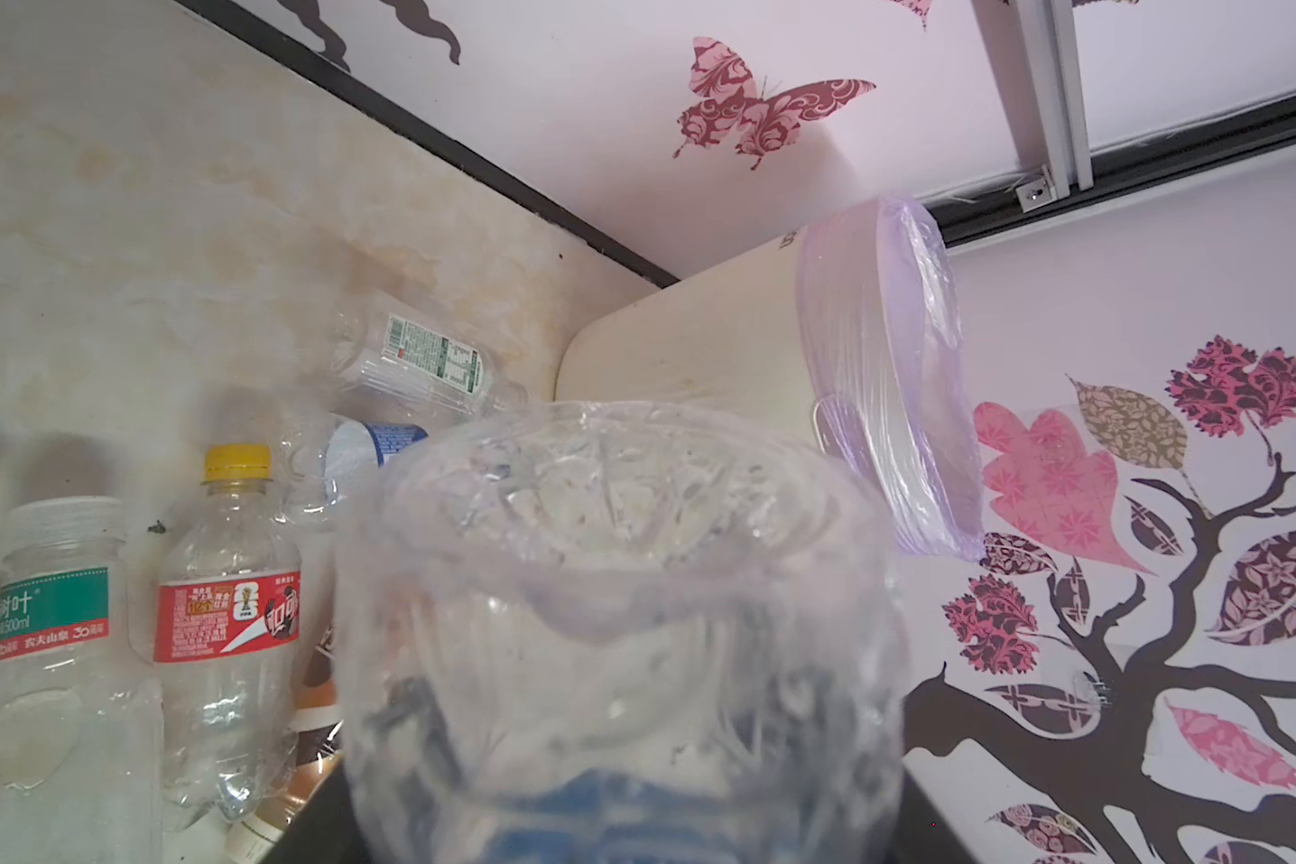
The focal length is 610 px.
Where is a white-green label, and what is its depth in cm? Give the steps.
Pixel: (450, 360)
Opposite edges: (387, 334), (481, 374)
Span in pixels = √((481 - 387)² + (374 - 334)²) = 102 px
True span ≈ 6.9 cm
Depth = focal length · true span / span in pixels = 610 · 6.9 / 102 = 41.3 cm
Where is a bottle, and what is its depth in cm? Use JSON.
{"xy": [66, 831], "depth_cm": 26.5}
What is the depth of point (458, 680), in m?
0.065
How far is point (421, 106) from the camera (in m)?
0.518
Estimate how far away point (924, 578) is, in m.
0.647
